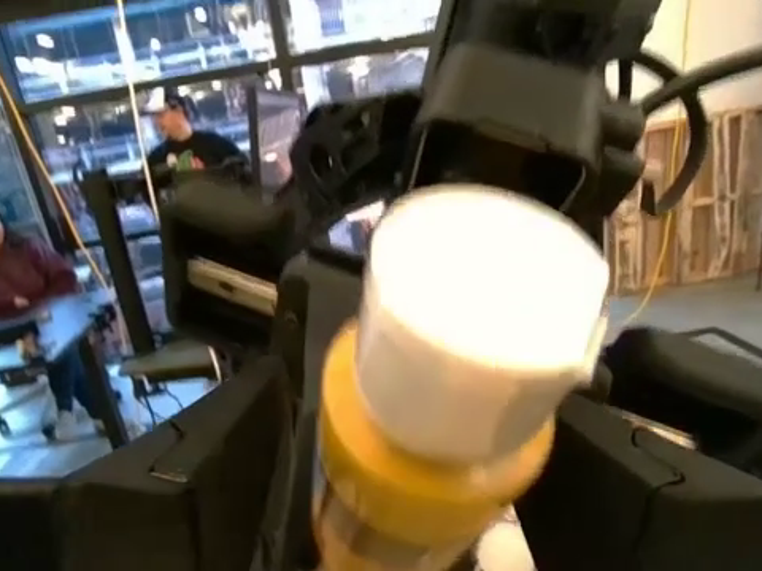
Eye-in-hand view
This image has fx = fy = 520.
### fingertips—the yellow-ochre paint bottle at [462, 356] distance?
approx 64 mm

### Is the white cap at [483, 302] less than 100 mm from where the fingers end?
yes

